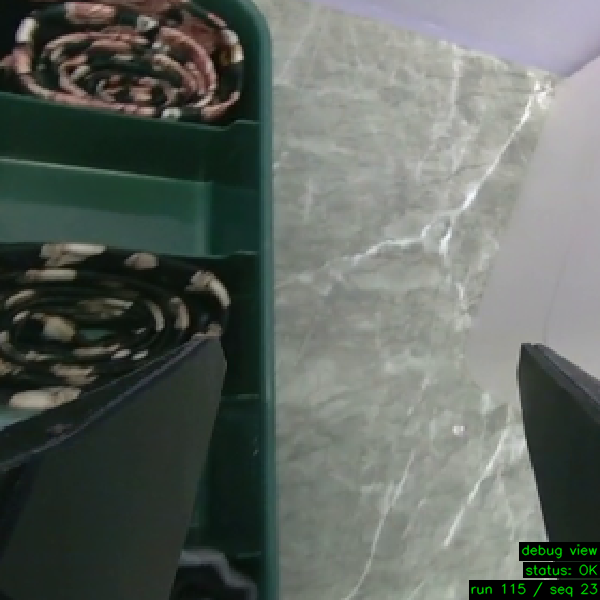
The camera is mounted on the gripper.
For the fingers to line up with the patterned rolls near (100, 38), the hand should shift 5.1 in to the left.
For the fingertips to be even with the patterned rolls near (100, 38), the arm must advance 6.9 in.
